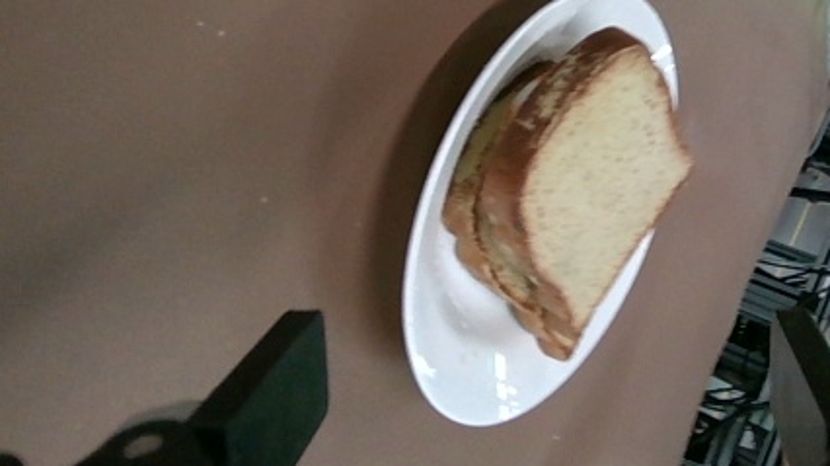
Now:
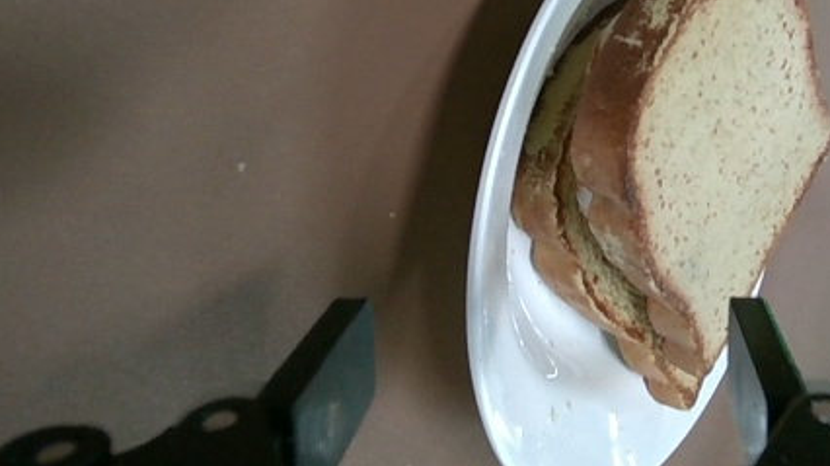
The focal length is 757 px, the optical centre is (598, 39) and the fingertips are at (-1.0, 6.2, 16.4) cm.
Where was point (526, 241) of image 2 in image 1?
[452, 239]
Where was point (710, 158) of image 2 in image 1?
[581, 195]
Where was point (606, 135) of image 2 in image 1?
[504, 186]
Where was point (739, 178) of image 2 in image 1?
[606, 205]
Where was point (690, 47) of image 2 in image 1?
[568, 129]
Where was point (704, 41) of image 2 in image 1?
[579, 123]
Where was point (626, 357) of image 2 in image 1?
[522, 322]
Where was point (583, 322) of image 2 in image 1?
[491, 296]
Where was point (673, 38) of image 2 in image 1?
[554, 125]
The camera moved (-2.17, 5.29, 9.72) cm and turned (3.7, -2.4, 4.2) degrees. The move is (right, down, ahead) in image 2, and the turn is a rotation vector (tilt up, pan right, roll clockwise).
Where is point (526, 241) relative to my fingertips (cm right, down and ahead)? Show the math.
Match in image 1: (452, 239)
Lens distortion: small
Corrected for the turn = (452, 239) rotated by (-3.7, 2.4, -4.2) degrees = (499, 300)
Shift in y = 300 - 241 = 59 px
Pixels from centre = 300 - 39 = 261 px
Depth = (focal length * move down - pixels from centre * move ahead) / shift = (757 * 5.29 - 261 * 9.72) / 59 = (4004.53 - 2536.92) / 59 = 1467.61 / 59 = 24.9 cm
Right of the camera = (x - centre x) * depth / focal length = (526 - 598) * 24.9 / 757 = -2.4 cm
Down from the camera = (y - centre y) * depth / focal length = (241 - 39) * 24.9 / 757 = 6.6 cm
Offset = (right, down, depth) - fingertips = (-2.4, 6.6, 24.9) - (-1.0, 6.2, 16.4) = (-1.4, 0.4, 8.5) cm
Between the fingers? no
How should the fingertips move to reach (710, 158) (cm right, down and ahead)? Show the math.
Match in image 1: (581, 195)
Lens distortion: small
Corrected for the turn = (581, 195) rotated by (-3.7, 2.4, -4.2) degrees = (626, 246)
Shift in y = 246 - 158 = 88 px
Pixels from centre = 246 - 39 = 207 px
Depth = (focal length * move down - pixels from centre * move ahead) / shift = (757 * 5.29 - 207 * 9.72) / 88 = (4004.53 - 2012.04) / 88 = 1992.49 / 88 = 22.6 cm
Right of the camera = (x - centre x) * depth / focal length = (710 - 598) * 22.6 / 757 = 3.3 cm
Down from the camera = (y - centre y) * depth / focal length = (158 - 39) * 22.6 / 757 = 3.6 cm
Offset = (right, down, depth) - fingertips = (3.3, 3.6, 22.6) - (-1.0, 6.2, 16.4) = (4.3, -2.6, 6.2) cm
Between the fingers? no
